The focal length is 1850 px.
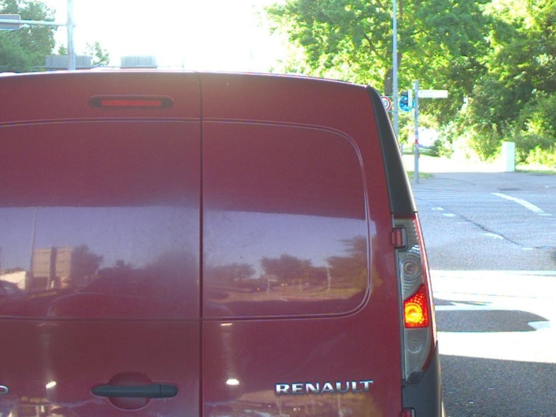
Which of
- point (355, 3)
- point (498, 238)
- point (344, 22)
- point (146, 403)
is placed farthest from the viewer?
point (344, 22)

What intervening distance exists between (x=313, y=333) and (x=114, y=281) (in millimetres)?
566

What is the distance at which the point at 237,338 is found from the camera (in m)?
5.05

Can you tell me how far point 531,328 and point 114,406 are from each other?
37.1 feet

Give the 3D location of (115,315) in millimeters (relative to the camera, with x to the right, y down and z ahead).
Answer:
(-444, 292, 5055)

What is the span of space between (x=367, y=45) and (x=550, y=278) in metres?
54.2

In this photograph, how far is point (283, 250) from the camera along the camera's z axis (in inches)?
200

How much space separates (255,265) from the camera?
5.08 meters

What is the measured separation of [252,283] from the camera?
5.05 m

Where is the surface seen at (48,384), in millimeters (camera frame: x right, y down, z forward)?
(-627, 478, 5063)

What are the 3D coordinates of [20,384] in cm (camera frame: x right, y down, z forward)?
(-70, 48, 505)

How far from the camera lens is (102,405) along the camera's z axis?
506 cm

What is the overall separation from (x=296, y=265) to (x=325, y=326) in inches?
7.3

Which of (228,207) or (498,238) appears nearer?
(228,207)

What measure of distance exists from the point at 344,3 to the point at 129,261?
67.4 m

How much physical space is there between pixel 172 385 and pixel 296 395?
0.34 m

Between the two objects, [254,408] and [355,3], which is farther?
[355,3]

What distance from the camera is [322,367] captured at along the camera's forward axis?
16.8ft

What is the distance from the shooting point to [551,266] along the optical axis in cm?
2420

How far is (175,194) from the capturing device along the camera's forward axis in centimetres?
511

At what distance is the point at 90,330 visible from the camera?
5.07 meters

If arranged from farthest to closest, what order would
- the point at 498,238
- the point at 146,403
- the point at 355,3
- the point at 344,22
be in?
the point at 344,22
the point at 355,3
the point at 498,238
the point at 146,403

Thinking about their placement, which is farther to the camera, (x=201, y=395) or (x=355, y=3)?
(x=355, y=3)
